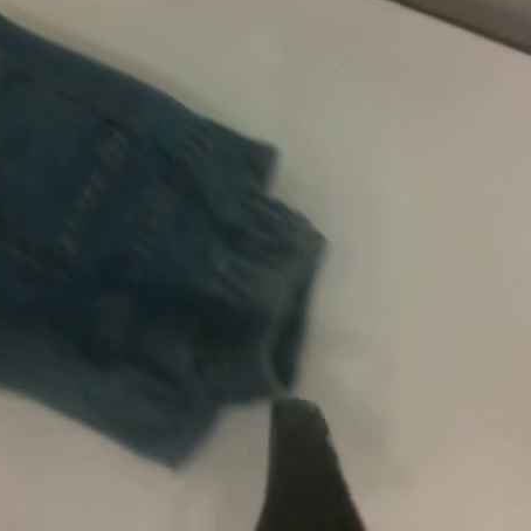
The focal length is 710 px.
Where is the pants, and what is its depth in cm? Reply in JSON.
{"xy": [82, 262], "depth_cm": 45.9}
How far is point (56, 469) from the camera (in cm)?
46.4
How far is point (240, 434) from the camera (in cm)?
47.0
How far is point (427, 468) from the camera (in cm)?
47.1
